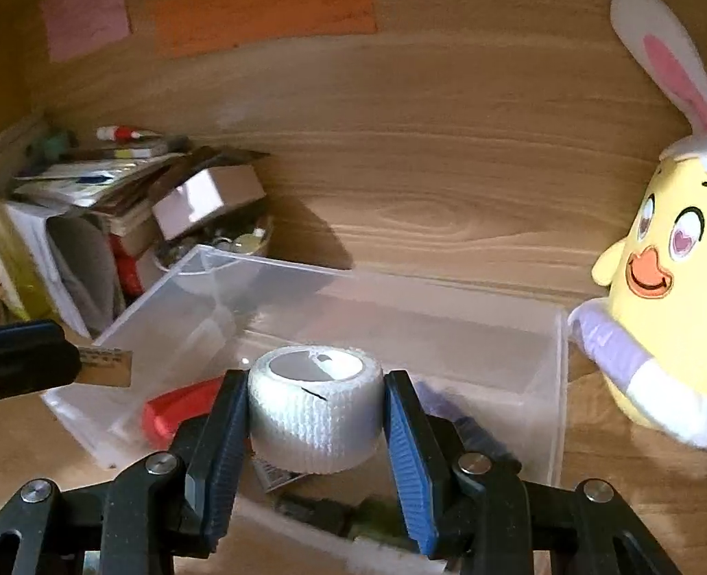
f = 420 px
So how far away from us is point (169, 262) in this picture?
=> About 34.1 cm.
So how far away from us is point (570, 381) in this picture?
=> About 27.1 cm.
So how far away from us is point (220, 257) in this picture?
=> About 29.6 cm.
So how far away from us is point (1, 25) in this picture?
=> About 31.8 cm.
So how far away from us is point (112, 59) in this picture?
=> About 33.9 cm.
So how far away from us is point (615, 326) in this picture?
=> About 20.3 cm.
